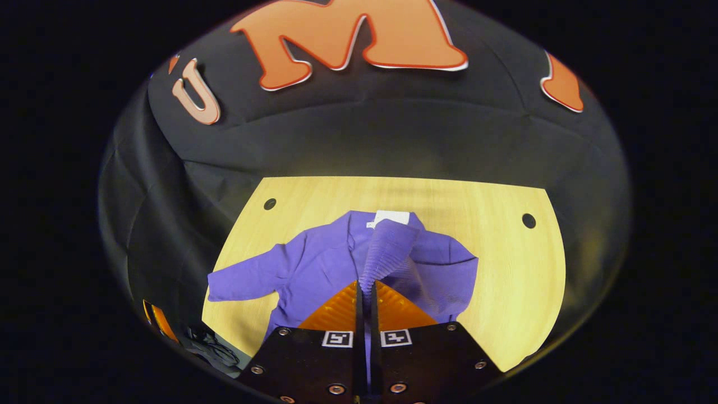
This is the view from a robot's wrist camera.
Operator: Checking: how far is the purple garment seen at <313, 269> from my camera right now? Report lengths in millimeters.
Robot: That's 413 mm.
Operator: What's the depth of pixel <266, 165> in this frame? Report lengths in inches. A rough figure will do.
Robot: The camera is 23 in from pixel <266, 165>.
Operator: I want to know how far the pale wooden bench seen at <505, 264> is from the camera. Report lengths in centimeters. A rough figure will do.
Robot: Estimated at 31 cm.
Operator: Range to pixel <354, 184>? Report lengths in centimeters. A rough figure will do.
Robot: Pixel <354, 184> sits about 59 cm away.
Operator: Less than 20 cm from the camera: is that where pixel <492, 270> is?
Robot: no
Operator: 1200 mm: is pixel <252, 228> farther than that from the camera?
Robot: no
